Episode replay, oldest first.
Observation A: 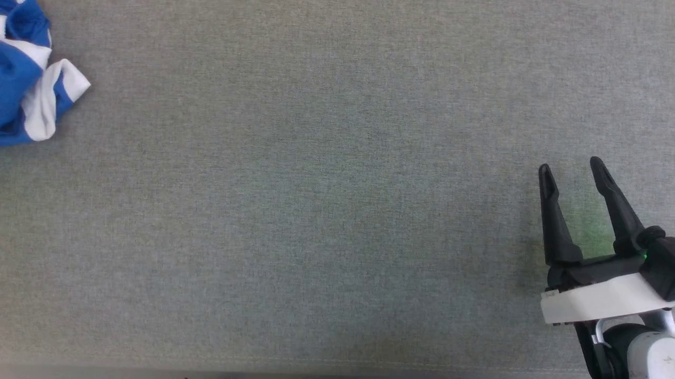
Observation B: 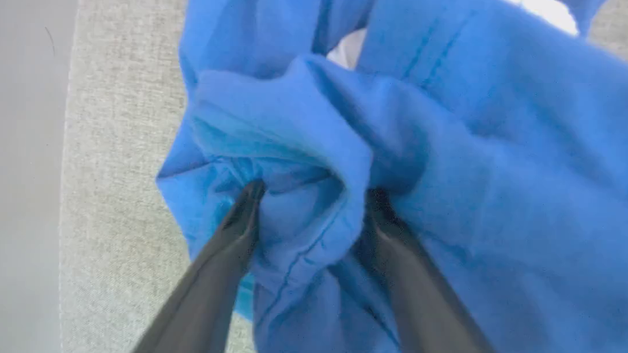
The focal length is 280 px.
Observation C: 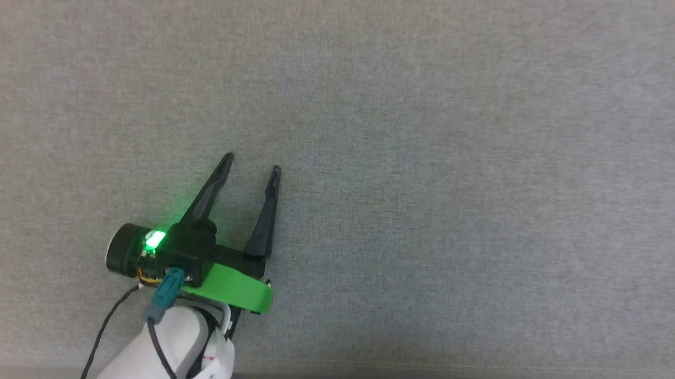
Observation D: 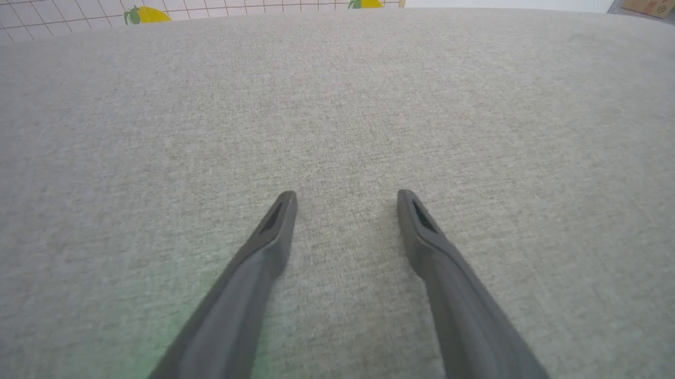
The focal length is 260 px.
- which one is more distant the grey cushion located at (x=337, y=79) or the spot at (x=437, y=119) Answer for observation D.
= grey cushion located at (x=337, y=79)
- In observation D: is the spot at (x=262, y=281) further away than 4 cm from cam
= yep
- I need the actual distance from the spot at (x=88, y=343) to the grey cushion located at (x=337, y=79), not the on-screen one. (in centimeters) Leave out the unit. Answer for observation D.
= 16.3
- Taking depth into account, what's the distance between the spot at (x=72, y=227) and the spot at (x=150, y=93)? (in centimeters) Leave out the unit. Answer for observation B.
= 9.1
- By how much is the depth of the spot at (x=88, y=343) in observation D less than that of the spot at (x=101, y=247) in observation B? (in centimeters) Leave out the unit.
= 6.9
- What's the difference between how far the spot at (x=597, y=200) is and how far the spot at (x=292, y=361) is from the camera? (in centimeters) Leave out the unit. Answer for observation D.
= 3.9
